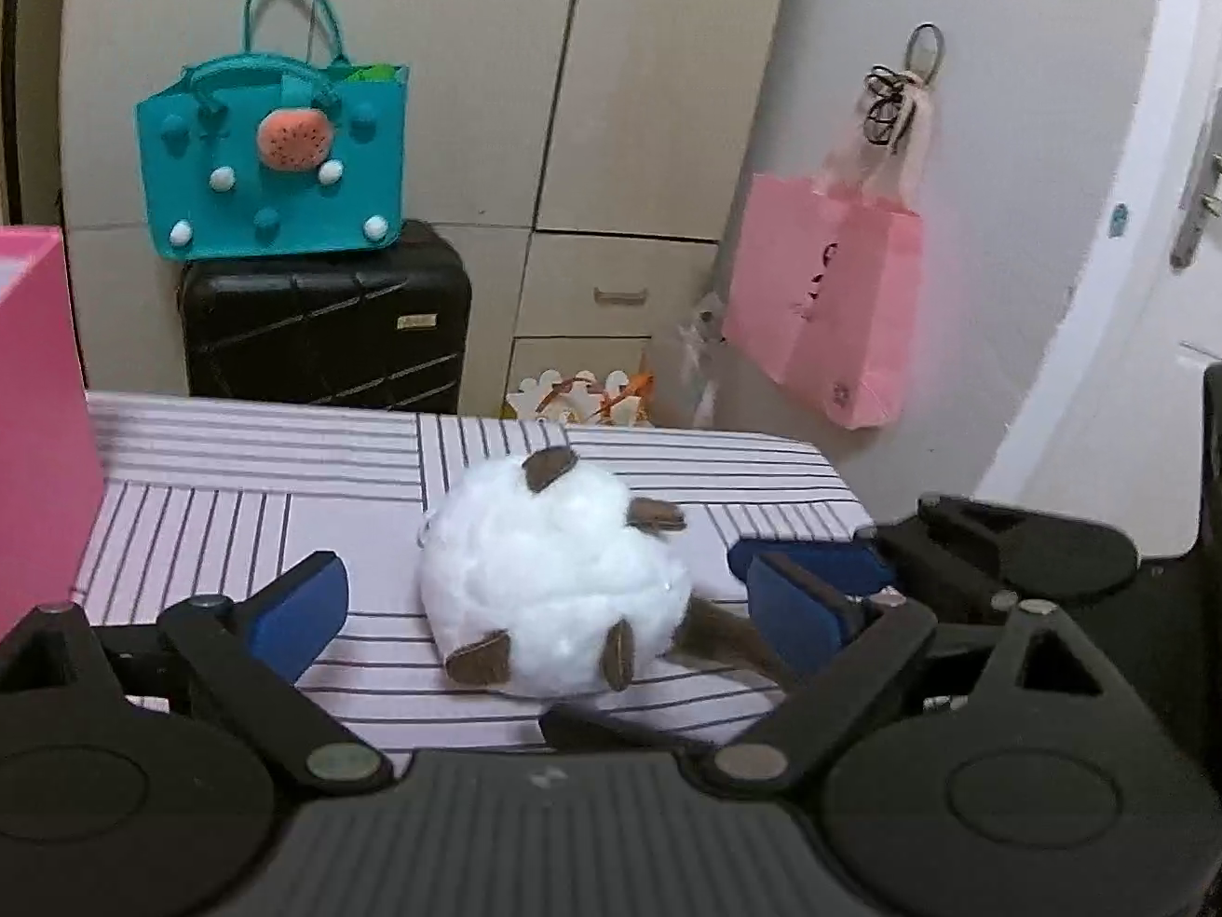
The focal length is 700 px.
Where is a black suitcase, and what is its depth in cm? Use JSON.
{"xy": [346, 329], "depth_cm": 75.6}
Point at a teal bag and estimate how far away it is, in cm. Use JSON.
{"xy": [264, 153], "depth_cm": 63.0}
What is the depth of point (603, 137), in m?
0.96
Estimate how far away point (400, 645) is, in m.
0.21
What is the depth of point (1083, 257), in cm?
49.4
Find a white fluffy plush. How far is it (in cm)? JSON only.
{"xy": [553, 565], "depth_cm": 17.9}
